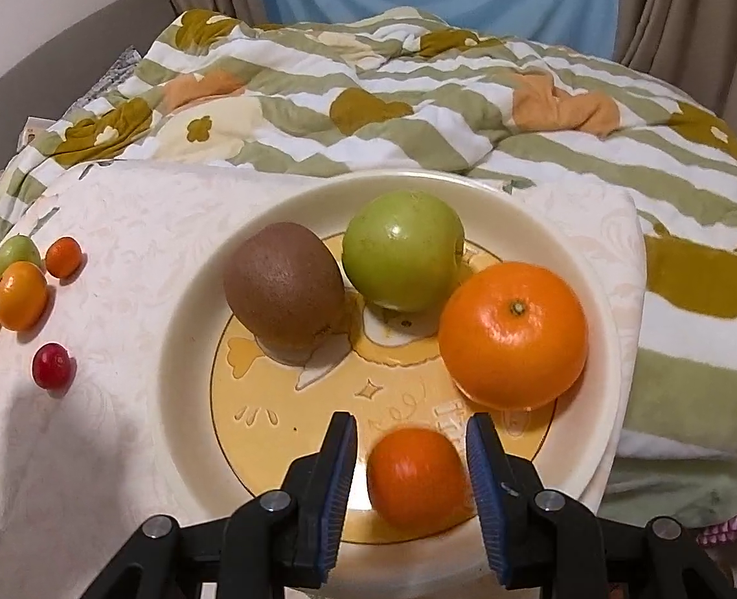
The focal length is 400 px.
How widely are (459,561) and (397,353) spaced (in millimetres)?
96

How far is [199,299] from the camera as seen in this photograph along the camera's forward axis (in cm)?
18.9

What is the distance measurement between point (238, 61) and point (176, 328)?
89.1 cm

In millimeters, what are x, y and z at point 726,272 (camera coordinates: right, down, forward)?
(348, -35, 272)

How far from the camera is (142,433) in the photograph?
0.179 meters

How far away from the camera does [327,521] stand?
7.1 centimetres

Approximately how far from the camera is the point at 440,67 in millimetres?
794

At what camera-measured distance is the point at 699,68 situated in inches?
27.85

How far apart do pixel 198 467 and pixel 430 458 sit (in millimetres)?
95

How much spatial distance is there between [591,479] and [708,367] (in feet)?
0.832

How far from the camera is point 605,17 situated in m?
0.869

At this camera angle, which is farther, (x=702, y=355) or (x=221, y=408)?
(x=702, y=355)

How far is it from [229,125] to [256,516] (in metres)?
0.800

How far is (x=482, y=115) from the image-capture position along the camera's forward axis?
0.572 metres

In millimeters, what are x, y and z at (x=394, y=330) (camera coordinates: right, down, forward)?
(12, 14, 185)

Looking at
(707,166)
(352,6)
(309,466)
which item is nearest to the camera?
(309,466)

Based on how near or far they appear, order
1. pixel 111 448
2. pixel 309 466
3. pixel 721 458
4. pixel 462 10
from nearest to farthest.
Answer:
pixel 309 466 → pixel 111 448 → pixel 721 458 → pixel 462 10

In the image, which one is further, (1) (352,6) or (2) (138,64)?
(1) (352,6)

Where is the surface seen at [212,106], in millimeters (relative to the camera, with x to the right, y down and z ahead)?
(-348, -421, 748)

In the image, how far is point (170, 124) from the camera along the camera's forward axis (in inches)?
30.13

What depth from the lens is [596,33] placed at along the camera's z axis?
0.932 metres

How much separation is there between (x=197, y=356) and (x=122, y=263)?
0.148m

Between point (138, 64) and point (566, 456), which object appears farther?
point (138, 64)
